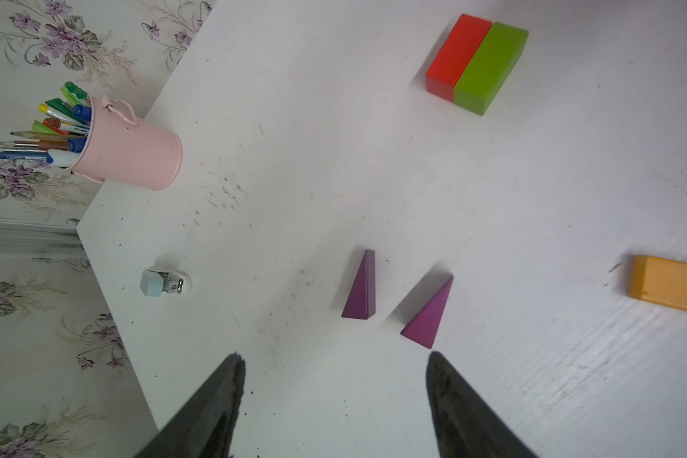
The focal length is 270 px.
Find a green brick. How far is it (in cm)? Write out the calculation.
Location: (497, 55)
Edges: (473, 56), (507, 77)
Size in pixels = sqrt((507 - 473)^2 + (77 - 56)^2) = 40 px
True size ≈ 3.3 cm
Depth = focal length * true size / size in pixels = 270 * 3.3 / 40 = 22.3 cm
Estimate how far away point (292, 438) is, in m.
0.283
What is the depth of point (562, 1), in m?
0.238
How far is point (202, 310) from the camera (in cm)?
35.5
